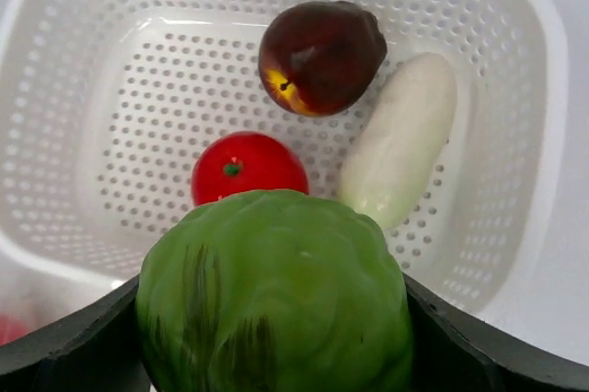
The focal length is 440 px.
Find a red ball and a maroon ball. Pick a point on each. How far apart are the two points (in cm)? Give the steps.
Red ball: pixel (250, 166), depth ≈ 27.3 cm
Maroon ball: pixel (320, 55), depth ≈ 27.4 cm
Gap in the image plane ≈ 8.2 cm
Depth gap = 27.4 − 27.3 = 0.1 cm
Distance = √(gap in the image plane² + depth gap²) = √(8.2² + 0.1²) = 8.2 cm
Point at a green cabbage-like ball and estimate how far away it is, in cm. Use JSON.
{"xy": [274, 338], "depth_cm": 9.4}
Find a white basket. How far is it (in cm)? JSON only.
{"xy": [14, 90], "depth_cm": 30.5}
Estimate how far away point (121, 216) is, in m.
0.356
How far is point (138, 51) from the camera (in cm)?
36.9
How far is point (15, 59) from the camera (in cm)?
30.2
